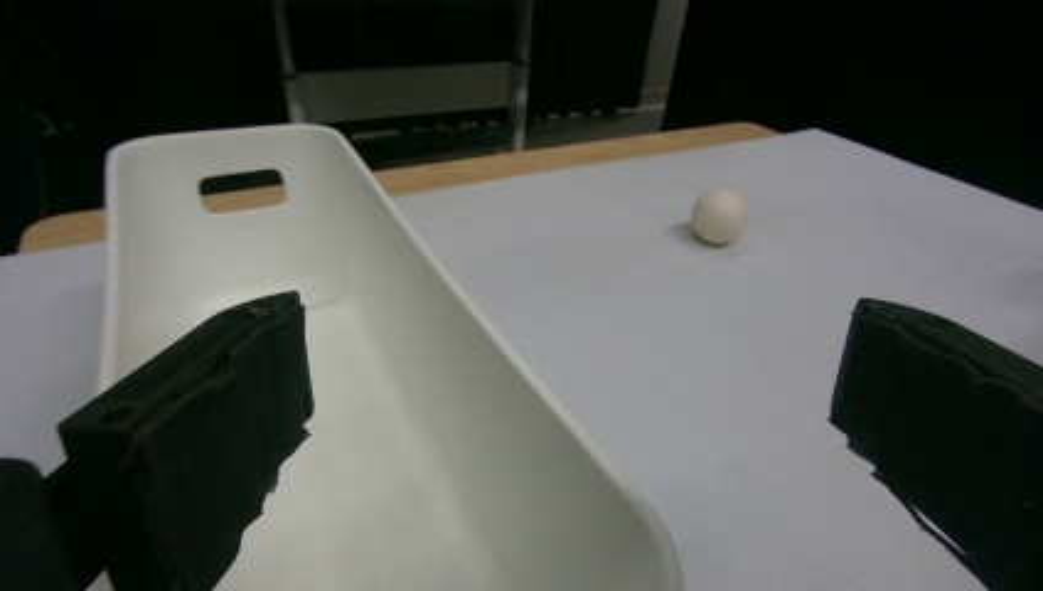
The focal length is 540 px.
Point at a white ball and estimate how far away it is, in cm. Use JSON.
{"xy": [719, 210], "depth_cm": 38.5}
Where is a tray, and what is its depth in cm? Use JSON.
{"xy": [451, 488], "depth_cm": 21.1}
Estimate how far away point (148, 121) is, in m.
1.557
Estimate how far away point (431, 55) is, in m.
1.866
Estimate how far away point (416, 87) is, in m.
1.787
